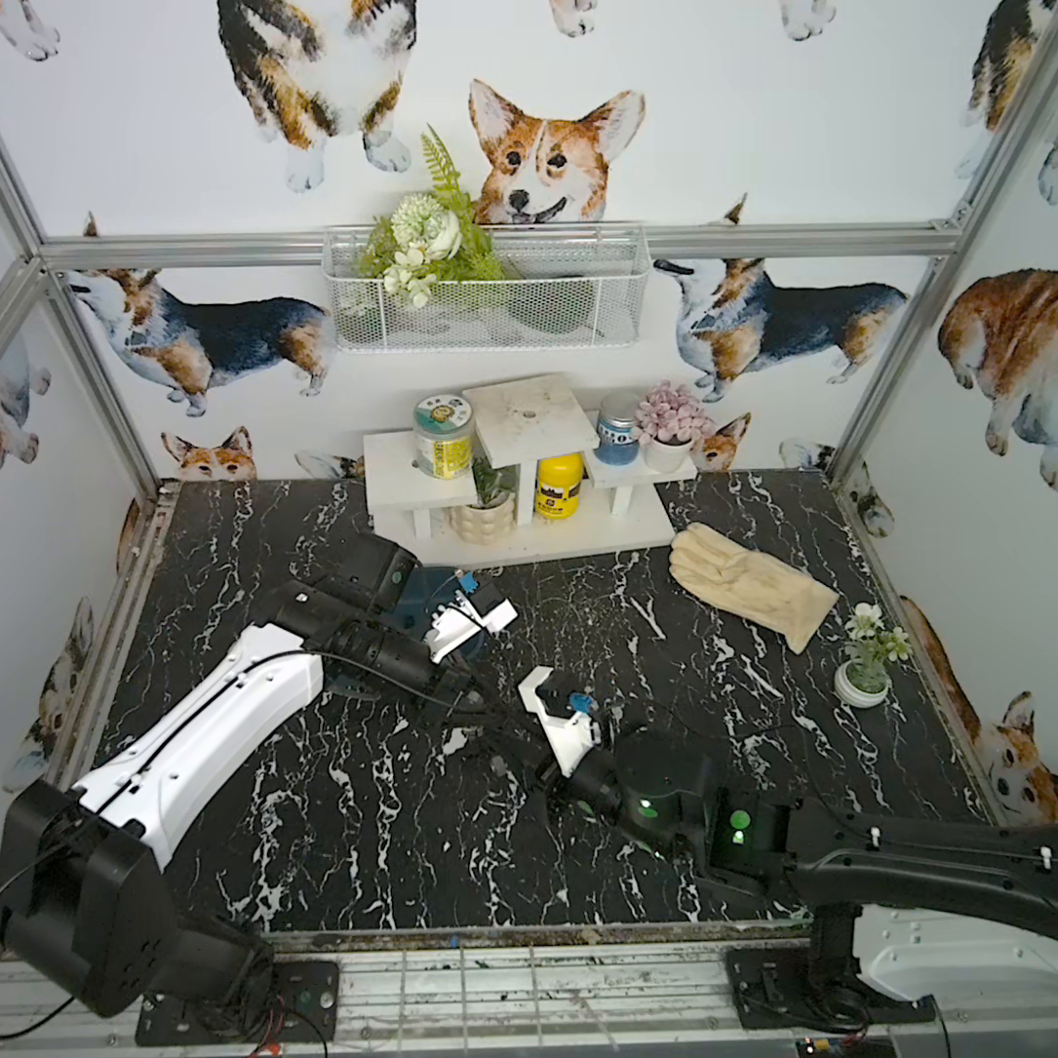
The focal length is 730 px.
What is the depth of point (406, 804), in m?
0.888
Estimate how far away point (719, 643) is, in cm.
103.4
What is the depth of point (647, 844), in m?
0.602
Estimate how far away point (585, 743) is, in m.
0.631
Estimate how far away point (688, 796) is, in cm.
53.7
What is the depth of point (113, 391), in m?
1.108
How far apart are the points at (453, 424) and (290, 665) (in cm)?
50.6
